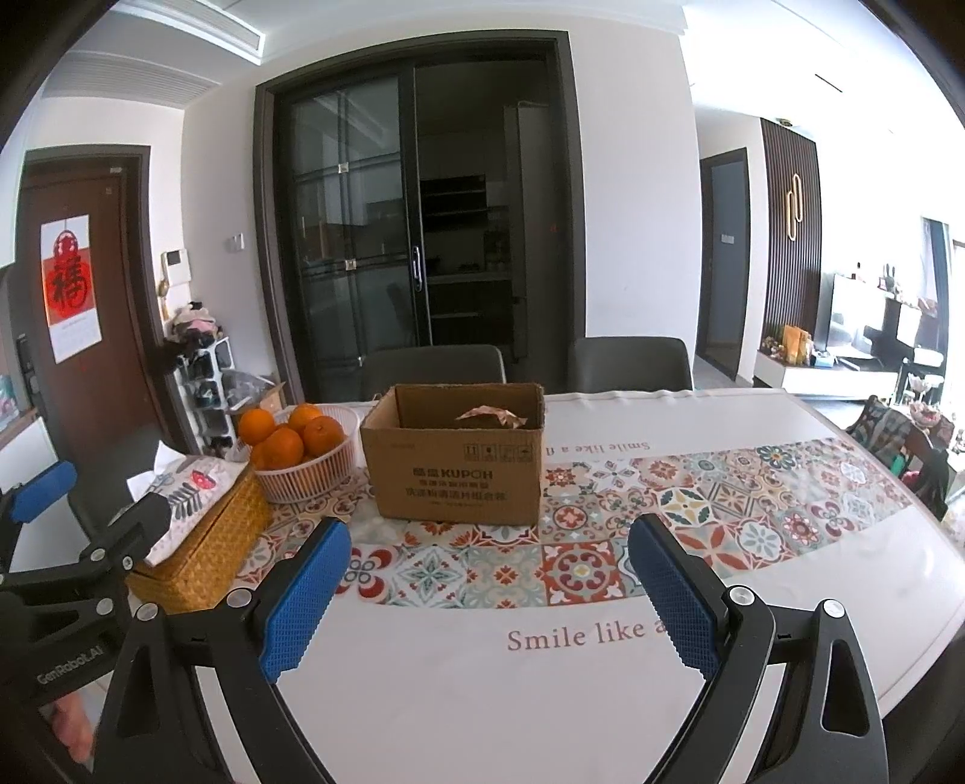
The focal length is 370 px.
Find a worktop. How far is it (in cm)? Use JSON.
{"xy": [483, 694], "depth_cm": 27.9}
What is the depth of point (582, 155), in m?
1.282
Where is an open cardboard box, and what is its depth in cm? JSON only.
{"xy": [456, 462], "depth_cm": 45.4}
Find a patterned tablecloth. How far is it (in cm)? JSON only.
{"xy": [694, 507], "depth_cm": 49.1}
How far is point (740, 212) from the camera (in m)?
2.278
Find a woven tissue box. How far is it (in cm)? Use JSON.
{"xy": [202, 543], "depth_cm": 34.1}
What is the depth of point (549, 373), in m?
1.959
